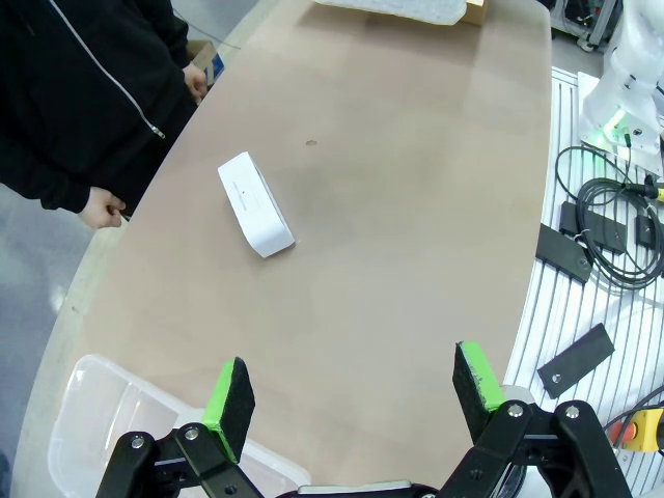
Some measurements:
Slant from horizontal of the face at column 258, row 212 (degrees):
2
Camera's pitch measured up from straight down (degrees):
22
